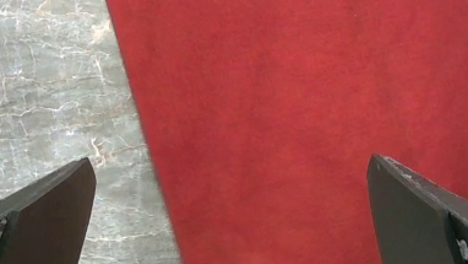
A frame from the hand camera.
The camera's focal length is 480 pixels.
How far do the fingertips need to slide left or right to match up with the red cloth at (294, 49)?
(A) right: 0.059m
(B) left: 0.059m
A
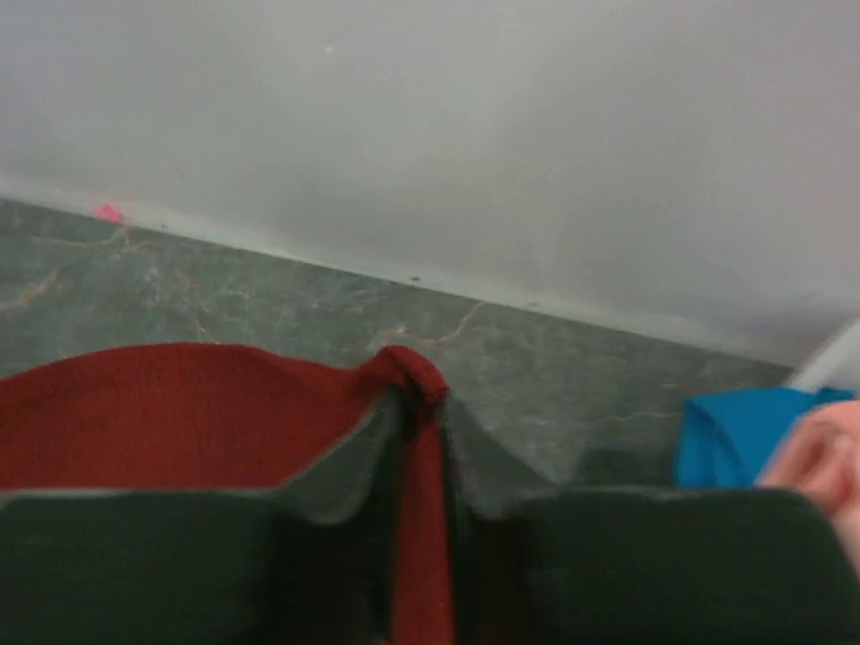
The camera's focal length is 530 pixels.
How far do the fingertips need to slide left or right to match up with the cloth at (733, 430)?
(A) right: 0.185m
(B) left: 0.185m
A
